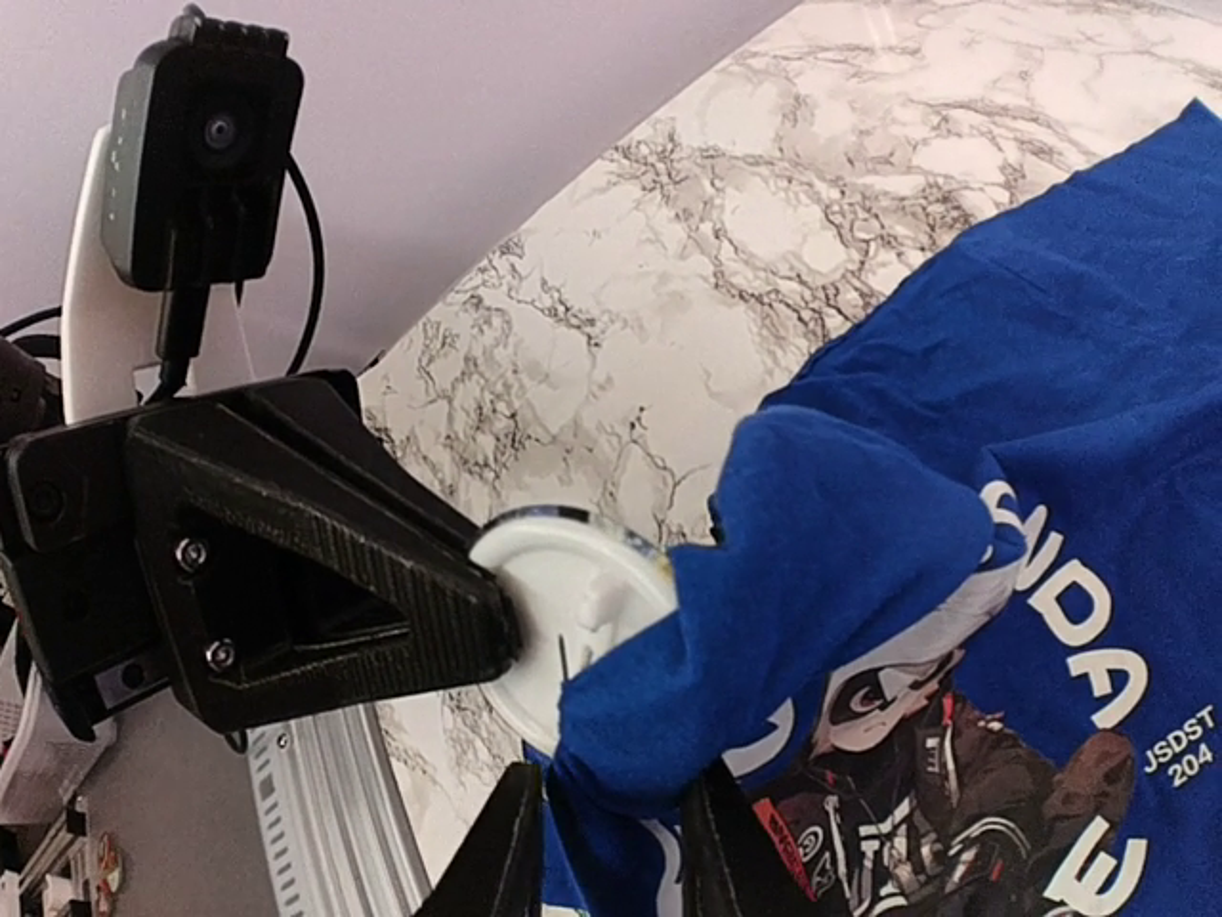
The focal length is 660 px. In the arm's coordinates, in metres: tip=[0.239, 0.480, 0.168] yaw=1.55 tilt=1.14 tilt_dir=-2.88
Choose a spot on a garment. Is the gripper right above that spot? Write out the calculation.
Garment: pixel (802, 574)
Spot straight below the gripper: (602, 788)
Gap right in the image ≈ 0.037 m
Gap up in the image ≈ 0.025 m
Image right, in the arm's axes = (cos(yaw), sin(yaw)) = (cos(1.55), sin(1.55)) = (0.021, 1.000)
Image up, in the arm's axes = (-sin(yaw), cos(yaw)) = (-1.000, 0.021)
Move = gap right × image right + gap up × image up = 0.037 × (0.021, 1.000) + 0.025 × (-1.000, 0.021) = (-0.024, 0.038) m
Target = tip + move = (0.239, 0.480) + (-0.024, 0.038) = (0.215, 0.518) m
Length of the move = √((-0.024)² + 0.038²) = 0.045 m
Lined up (within 0.02 m)? 0.045 ≥ 0.02, so no
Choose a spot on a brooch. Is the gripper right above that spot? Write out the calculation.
Brooch: pixel (558, 616)
Spot straight below the gripper: (602, 788)
Gap right in the image ≈ 0.006 m (measured in the arm's xy plane; from this camera angle, the point appears left of the landing spot)
Gap up in the image ≈ 0.022 m
Image right, in the arm's axes = (cos(yaw), sin(yaw)) = (cos(1.55), sin(1.55)) = (0.021, 1.000)
Image up, in the arm's axes = (-sin(yaw), cos(yaw)) = (-1.000, 0.021)
Move = gap right × image right + gap up × image up = 0.006 × (0.021, 1.000) + 0.022 × (-1.000, 0.021) = (-0.022, 0.006) m
Target = tip + move = (0.239, 0.480) + (-0.022, 0.006) = (0.217, 0.486) m
Length of the move = √((-0.022)² + 0.006²) = 0.023 m
Lined up (within 0.02 m)? 0.023 ≥ 0.02, so no
